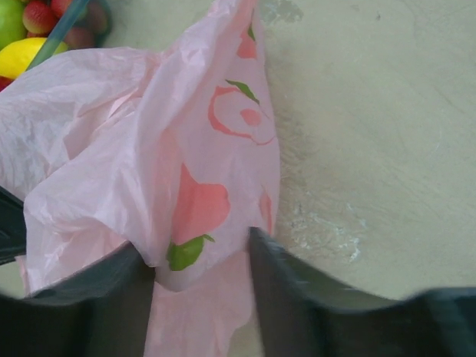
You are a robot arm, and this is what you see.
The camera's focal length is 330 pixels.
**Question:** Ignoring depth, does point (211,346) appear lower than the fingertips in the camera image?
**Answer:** Yes.

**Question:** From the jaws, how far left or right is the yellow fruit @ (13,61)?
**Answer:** That's 23.3 cm left.

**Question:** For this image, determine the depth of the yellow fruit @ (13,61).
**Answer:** Depth: 40.0 cm.

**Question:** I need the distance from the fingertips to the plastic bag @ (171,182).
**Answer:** 3.0 cm, roughly.

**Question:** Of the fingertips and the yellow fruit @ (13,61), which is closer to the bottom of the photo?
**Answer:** The fingertips are closer to the bottom edge than the yellow fruit @ (13,61).

